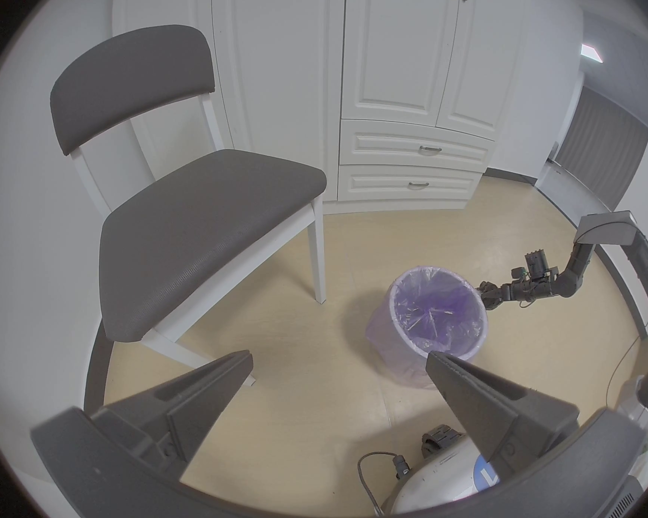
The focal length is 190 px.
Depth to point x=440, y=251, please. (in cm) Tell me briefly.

Measured from the camera, point x=440, y=251 is 77.7 centimeters away.

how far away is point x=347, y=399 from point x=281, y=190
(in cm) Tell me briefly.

The Euclidean distance from point x=281, y=190 to point x=347, y=399 measures 52.2 centimeters.

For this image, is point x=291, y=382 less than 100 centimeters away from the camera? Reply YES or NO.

YES

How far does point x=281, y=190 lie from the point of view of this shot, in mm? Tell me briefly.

In this image, the depth of point x=281, y=190 is roughly 274 millimeters.

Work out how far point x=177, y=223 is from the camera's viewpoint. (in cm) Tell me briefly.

Seen from the camera, point x=177, y=223 lies at a depth of 23.7 centimeters.

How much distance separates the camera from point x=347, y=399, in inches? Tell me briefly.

From the lens, point x=347, y=399 is about 17.5 inches away.

